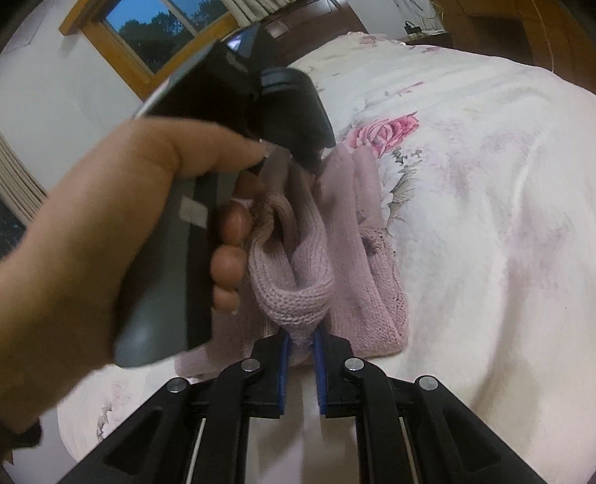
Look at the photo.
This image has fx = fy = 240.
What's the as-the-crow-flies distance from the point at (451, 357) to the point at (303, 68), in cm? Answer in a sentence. A string stretched from the point at (451, 357) to the point at (303, 68) would measure 147.4 cm.
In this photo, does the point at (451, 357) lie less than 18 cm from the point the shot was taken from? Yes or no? yes
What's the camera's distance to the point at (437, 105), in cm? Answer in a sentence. The range from the camera to the point at (437, 105) is 27.6 cm.
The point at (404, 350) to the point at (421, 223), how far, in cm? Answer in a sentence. distance from the point at (404, 350) to the point at (421, 223) is roughly 10.5 cm
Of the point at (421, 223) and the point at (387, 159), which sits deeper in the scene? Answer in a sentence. Between the point at (421, 223) and the point at (387, 159), the greater distance from the camera belongs to the point at (387, 159).
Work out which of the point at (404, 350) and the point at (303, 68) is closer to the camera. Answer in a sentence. Between the point at (404, 350) and the point at (303, 68), the one that comes first in depth is the point at (404, 350).
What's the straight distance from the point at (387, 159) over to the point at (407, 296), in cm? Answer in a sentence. The straight-line distance between the point at (387, 159) and the point at (407, 296) is 17.8 cm.
